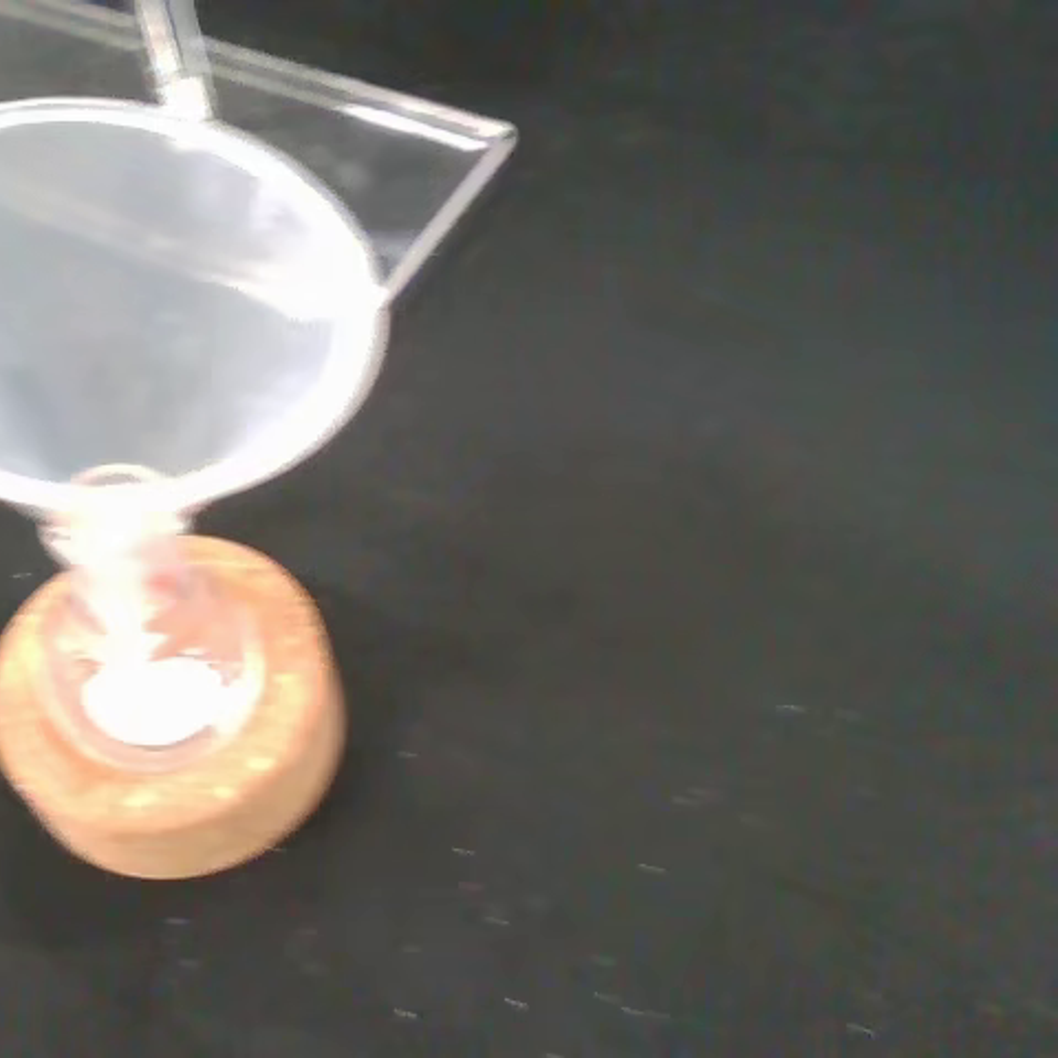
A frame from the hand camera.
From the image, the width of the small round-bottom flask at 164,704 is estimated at 8.3 centimetres.
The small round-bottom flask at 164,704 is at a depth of 29.4 centimetres.
